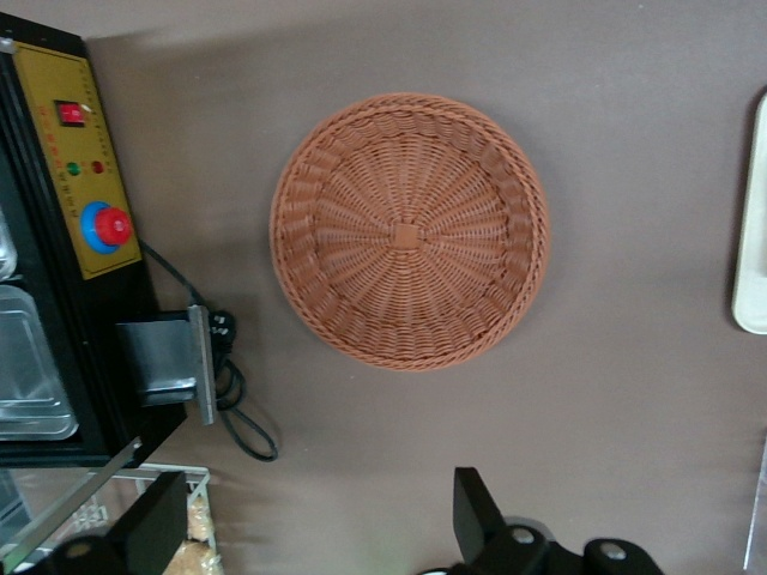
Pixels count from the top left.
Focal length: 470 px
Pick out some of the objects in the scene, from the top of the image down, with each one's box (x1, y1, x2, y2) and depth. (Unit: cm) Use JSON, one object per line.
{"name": "round wicker basket", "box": [271, 93, 549, 371], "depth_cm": 51.7}
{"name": "clear plastic container", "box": [0, 208, 17, 282], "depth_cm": 46.1}
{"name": "clear plastic container", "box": [0, 285, 78, 441], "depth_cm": 53.8}

